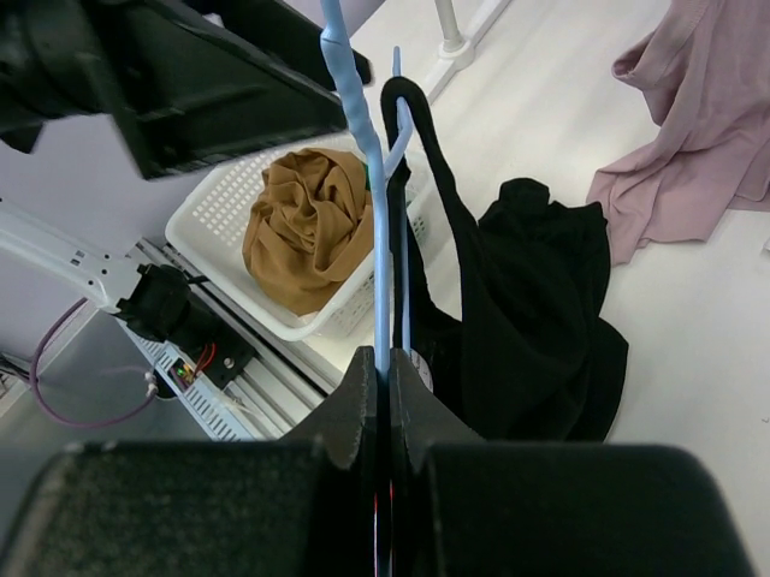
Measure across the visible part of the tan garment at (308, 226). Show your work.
Real size ≈ 21.7 cm
Edges: (308, 149), (308, 313)
Apparent size = 313 - 149 = 164 px
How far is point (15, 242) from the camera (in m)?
0.474
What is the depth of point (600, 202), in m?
0.543
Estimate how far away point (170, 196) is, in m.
0.883
